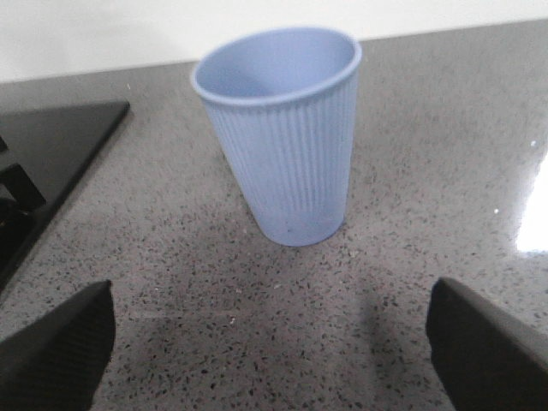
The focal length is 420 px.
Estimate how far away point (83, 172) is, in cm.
35.2
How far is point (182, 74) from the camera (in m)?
0.476
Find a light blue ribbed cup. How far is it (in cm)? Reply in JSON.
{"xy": [282, 138], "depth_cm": 18.7}
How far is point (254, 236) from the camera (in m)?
0.265
